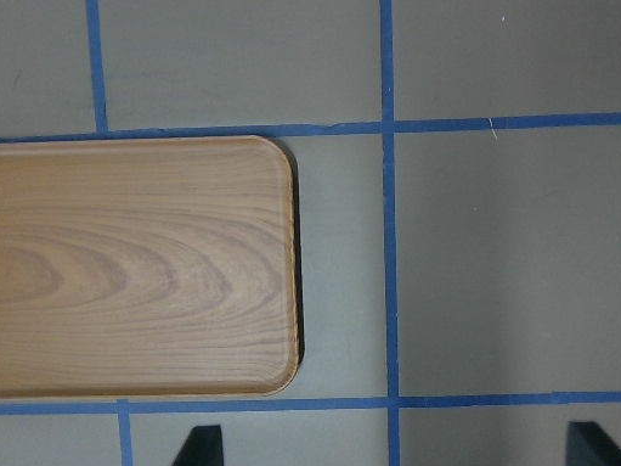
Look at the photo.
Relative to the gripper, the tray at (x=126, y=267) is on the left.
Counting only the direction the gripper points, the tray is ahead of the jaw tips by 0.334 m.
